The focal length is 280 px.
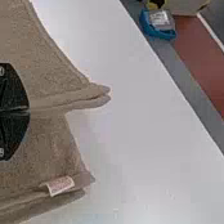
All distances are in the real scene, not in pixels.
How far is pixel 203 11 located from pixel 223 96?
1.397 m

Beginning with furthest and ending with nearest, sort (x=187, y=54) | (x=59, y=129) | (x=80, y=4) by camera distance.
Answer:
(x=187, y=54)
(x=80, y=4)
(x=59, y=129)

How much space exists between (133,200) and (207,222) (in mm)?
124

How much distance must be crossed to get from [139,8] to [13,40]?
2.212 meters

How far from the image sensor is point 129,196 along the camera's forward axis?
0.341 metres

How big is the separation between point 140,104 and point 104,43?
127mm

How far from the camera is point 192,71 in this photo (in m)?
2.315

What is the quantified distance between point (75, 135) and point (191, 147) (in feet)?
0.661

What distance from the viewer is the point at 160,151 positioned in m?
0.409

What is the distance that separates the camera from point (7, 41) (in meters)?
0.346

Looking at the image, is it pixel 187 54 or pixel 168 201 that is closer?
pixel 168 201

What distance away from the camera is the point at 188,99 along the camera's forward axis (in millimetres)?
2049

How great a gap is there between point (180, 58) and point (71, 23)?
6.533ft

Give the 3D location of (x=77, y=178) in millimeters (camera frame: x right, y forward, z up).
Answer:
(-37, 311, -73)

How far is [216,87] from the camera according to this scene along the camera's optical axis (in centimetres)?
239.6

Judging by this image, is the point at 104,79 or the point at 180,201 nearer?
the point at 180,201

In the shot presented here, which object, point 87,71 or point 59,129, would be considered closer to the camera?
point 59,129

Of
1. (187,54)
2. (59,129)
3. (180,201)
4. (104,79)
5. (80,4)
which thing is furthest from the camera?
(187,54)

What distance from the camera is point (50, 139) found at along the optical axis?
31.9cm

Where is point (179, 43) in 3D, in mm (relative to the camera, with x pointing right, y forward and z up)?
(602, 2457, 613)

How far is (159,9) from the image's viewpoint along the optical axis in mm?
2418

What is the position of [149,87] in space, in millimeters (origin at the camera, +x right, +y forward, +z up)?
(65, 478, 43)

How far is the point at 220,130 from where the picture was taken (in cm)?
206.5
